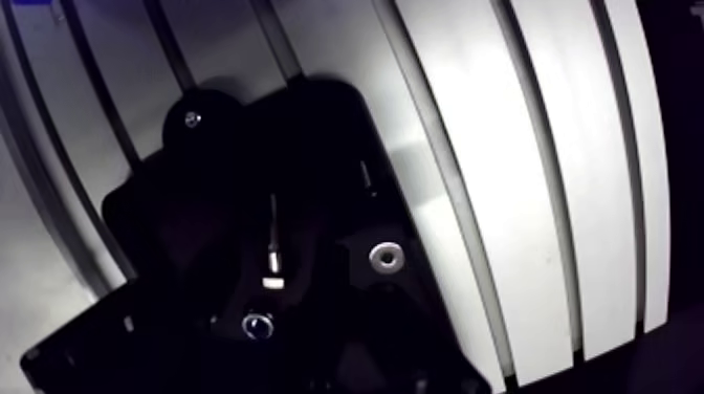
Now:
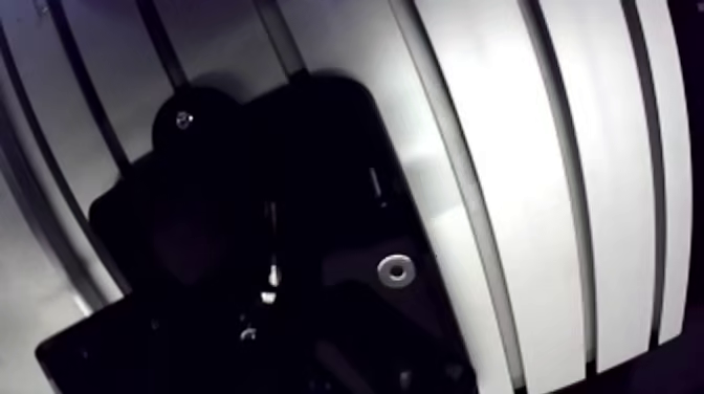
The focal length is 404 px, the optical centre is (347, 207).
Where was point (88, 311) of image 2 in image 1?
[94, 299]
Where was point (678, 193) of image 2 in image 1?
[654, 183]
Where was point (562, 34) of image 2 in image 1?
[535, 36]
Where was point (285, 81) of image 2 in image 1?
[284, 84]
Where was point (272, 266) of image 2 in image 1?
[272, 253]
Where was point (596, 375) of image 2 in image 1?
[584, 363]
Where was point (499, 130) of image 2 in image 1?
[478, 125]
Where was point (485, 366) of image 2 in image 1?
[473, 351]
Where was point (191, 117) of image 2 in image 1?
[199, 117]
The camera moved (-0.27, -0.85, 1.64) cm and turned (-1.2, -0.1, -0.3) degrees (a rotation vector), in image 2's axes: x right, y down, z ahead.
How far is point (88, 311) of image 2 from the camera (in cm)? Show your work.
Same point in image 1: (94, 299)
Lens distortion: too large to triangulate
Depth ≈ 21.0 cm
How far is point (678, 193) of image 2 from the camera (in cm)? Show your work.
Same point in image 1: (654, 183)
Lens distortion: too large to triangulate
Depth ≈ 15.9 cm
